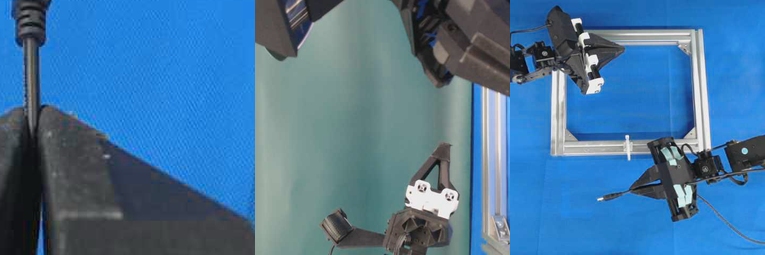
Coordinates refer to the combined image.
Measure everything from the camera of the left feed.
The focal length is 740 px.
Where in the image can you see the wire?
(33,64)

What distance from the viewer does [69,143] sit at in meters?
0.117

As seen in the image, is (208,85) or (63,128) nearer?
(63,128)

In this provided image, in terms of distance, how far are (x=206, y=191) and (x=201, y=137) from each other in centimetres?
2.1

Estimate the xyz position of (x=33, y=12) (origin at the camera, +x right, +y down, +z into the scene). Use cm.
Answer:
(-1.9, -2.3, 14.7)

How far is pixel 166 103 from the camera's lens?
282 mm

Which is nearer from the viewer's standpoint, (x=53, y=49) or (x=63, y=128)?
(x=63, y=128)

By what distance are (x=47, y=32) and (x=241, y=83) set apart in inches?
3.03

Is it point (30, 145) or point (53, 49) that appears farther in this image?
point (53, 49)

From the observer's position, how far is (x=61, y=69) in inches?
11.12

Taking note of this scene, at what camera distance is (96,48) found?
28.8cm

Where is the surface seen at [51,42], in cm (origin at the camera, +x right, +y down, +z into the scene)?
(-2.9, -3.3, 28.7)

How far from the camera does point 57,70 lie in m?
0.282

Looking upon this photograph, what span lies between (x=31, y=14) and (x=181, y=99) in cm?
14.3

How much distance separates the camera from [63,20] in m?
0.292

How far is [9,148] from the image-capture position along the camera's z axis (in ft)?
0.371

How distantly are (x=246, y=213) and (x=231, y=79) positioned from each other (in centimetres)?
5.3

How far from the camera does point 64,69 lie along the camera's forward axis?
28.3cm
